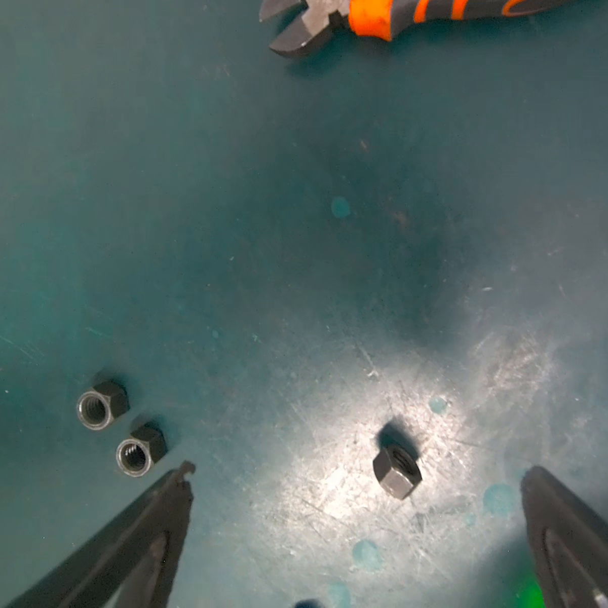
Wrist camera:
Would the black nut at 142,448 be in the half of this photo touching the neighbouring image if the neighbour went on the right?
=> no
Pushing the black nut at 142,448 in a straight line until it touches the dark nut at 395,467: which way does the black nut at 142,448 travel in the camera's view, right or left?
=> right
